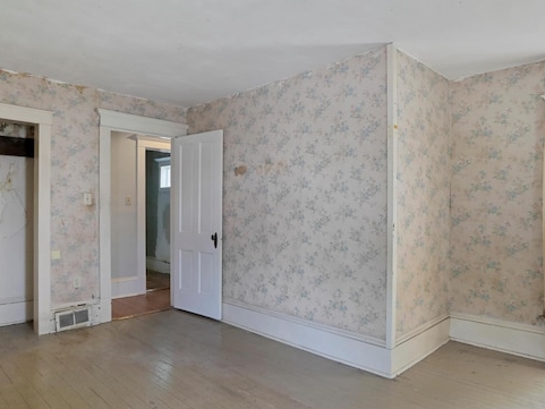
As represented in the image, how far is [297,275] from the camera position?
11.8ft

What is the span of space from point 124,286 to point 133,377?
113 inches

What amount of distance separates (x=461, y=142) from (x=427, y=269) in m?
1.30

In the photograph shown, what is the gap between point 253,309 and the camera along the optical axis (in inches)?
157

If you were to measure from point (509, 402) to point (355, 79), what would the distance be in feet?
8.54

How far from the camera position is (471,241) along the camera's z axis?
142 inches

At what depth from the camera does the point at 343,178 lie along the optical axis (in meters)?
3.25

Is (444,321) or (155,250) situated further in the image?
(155,250)

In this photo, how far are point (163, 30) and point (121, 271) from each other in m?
3.82

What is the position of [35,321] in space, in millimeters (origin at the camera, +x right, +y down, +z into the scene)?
(-2378, 1178, 3943)

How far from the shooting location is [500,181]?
344cm

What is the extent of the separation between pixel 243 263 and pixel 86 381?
1816 millimetres

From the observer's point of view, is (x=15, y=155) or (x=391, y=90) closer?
(x=391, y=90)

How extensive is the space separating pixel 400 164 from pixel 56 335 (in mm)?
3619

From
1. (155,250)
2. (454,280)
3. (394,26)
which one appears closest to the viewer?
(394,26)

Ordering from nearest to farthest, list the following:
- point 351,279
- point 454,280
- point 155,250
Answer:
point 351,279
point 454,280
point 155,250

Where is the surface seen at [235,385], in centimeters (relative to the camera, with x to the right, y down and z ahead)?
(-27, 130, 275)

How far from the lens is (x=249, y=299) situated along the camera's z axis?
13.3 ft

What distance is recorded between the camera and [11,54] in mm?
3359

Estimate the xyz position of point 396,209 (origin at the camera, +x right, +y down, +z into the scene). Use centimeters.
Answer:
(95, 4, 292)

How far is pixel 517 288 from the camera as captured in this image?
10.9 feet

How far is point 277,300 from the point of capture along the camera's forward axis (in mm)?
3776

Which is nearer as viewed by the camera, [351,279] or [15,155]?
[351,279]
